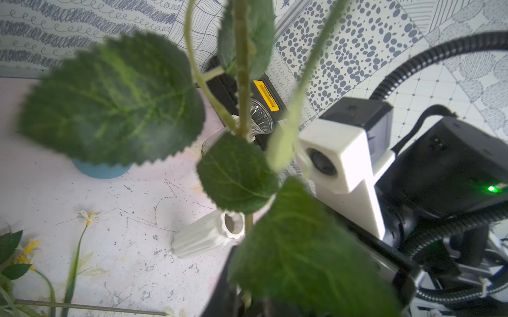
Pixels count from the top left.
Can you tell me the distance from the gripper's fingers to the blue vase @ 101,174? ~35.7 cm
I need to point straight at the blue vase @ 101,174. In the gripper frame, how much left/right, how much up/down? left by 27.2 cm, down by 9.0 cm
